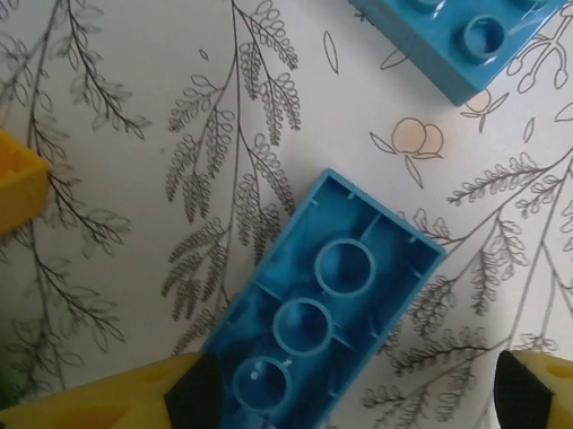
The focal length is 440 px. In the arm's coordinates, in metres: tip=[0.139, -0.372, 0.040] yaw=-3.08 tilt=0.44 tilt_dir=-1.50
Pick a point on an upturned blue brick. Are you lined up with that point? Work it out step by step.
Upturned blue brick: at (323, 381)
Spot straight below the gripper: (358, 367)
Gap right in the picture ≈ -0.008 m
Gap up in the picture ≈ -0.004 m
Picture right, in the arm's axes = (cos(yaw), sin(yaw)) = (cos(-3.08), sin(-3.08)) = (-0.998, -0.062)
Picture up, in the arm's axes = (-sin(yaw), cos(yaw)) = (0.062, -0.998)
Move = gap right × picture right + gap up × picture up = -0.008 × (-0.998, -0.062) + (-0.004) × (0.062, -0.998) = (0.008, 0.004) m
New position = tip + move = (0.139, -0.372) + (0.008, 0.004) = (0.147, -0.368) m
Length of the move = √(0.008² + 0.004²) = 0.009 m
Lined up (within 0.02 m)? 0.009 < 0.02, so yes
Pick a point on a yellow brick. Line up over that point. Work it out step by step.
Yellow brick: at (8, 183)
Spot straight below the gripper: (358, 367)
Gap right in the picture ≈ -0.079 m
Gap up in the picture ≈ 0.042 m
Picture right, in the arm's axes = (cos(yaw), sin(yaw)) = (cos(-3.08), sin(-3.08)) = (-0.998, -0.062)
Picture up, in the arm's axes = (-sin(yaw), cos(yaw)) = (0.062, -0.998)
Move = gap right × picture right + gap up × picture up = -0.079 × (-0.998, -0.062) + 0.042 × (0.062, -0.998) = (0.081, -0.037) m
New position = tip + move = (0.139, -0.372) + (0.081, -0.037) = (0.220, -0.409) m
Length of the move = √(0.081² + (-0.037)²) = 0.089 m
Lined up before moving (within 0.02 m)? 0.089 ≥ 0.02, so no
